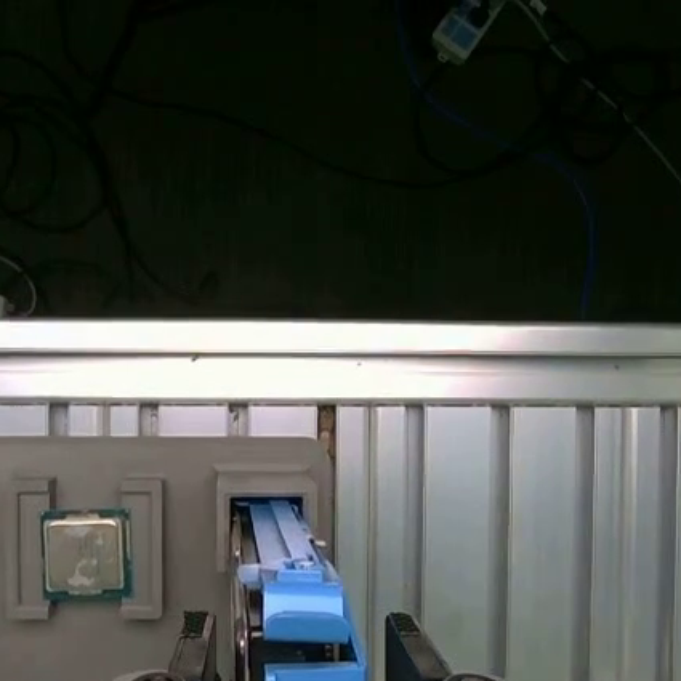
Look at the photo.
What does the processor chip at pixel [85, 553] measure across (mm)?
The processor chip at pixel [85, 553] is approximately 35 mm in width.

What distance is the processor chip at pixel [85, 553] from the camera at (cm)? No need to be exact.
Looking through the camera, the processor chip at pixel [85, 553] is about 26 cm away.

